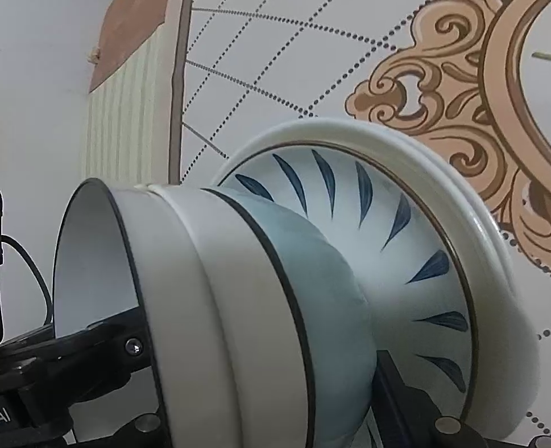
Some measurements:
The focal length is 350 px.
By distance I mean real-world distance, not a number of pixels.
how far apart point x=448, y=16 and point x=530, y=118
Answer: roughly 6.8 cm
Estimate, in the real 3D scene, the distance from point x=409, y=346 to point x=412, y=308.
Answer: 1.7 cm
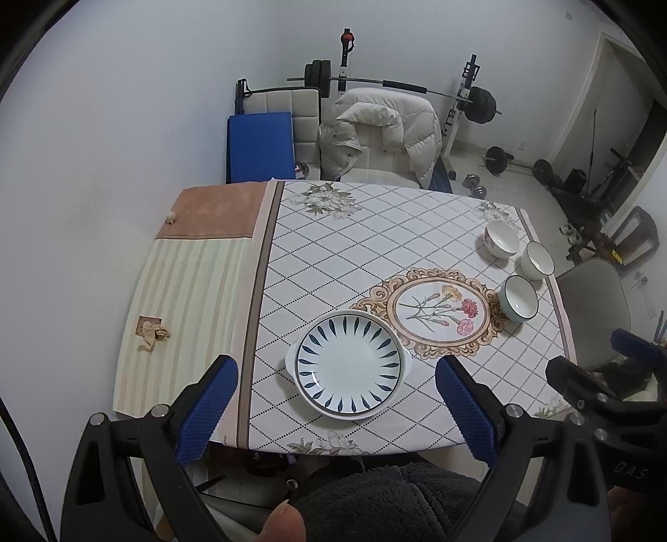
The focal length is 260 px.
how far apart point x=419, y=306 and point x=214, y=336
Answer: roughly 43.3 cm
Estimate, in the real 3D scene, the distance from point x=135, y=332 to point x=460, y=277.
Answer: 78.5 cm
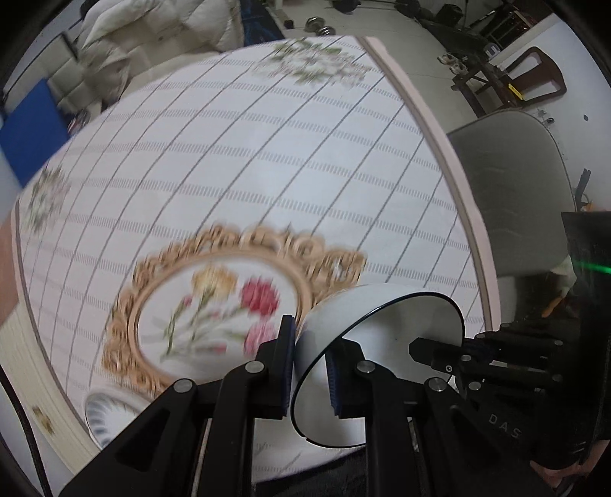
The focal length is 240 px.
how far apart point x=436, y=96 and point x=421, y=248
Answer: roughly 152.7 cm
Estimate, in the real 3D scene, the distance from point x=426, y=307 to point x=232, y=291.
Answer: 20.1 cm
